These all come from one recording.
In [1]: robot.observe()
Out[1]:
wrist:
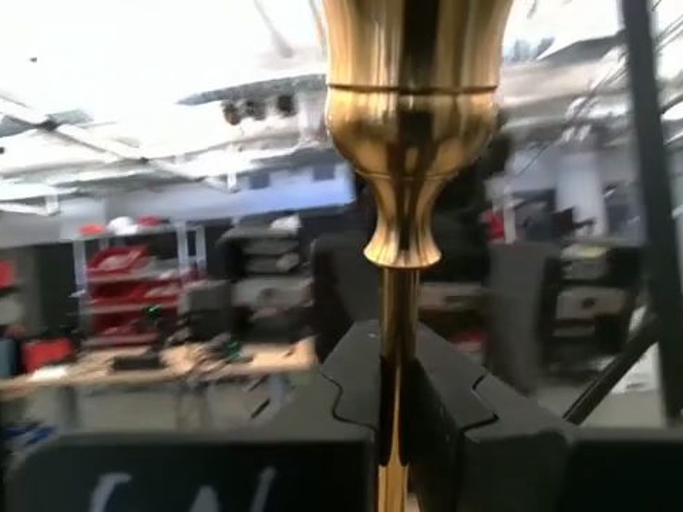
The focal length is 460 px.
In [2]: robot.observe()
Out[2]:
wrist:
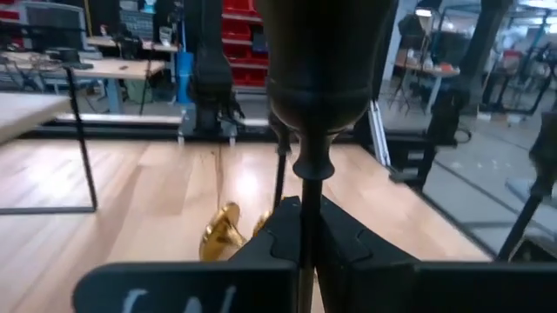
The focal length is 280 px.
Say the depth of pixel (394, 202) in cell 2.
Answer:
1.5 ft
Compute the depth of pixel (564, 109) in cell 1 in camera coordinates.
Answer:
14.1 ft
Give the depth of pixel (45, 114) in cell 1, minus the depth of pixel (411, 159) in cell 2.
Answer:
10.1 ft
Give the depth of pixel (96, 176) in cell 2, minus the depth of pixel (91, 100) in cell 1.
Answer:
-11.2 ft
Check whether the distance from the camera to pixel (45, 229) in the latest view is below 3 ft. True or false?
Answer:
true
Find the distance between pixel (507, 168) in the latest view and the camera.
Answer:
9.6 ft
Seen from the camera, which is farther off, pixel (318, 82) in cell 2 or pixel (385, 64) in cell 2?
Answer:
pixel (385, 64) in cell 2
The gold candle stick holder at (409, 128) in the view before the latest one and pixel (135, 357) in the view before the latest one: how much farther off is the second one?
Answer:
6.7 ft
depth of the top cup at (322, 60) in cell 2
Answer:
0.2 ft
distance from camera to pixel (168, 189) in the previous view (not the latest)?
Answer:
16.1 ft
